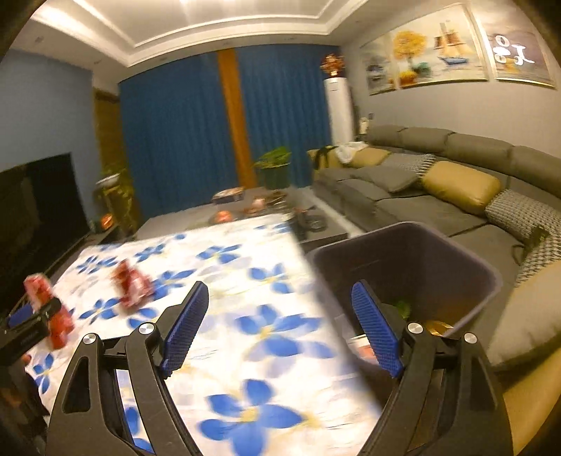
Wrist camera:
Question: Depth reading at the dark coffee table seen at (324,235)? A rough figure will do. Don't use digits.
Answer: ninety-nine centimetres

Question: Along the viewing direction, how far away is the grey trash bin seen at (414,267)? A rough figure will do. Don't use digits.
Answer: thirty-five centimetres

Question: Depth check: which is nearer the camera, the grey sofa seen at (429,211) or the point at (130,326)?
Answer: the point at (130,326)

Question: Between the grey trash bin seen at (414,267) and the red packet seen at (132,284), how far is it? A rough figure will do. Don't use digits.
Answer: fifty-two centimetres

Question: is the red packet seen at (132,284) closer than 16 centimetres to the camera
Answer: no

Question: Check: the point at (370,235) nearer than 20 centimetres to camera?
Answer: no

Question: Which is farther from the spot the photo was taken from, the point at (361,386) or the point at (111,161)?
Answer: the point at (111,161)

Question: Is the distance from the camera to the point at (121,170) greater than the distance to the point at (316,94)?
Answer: no

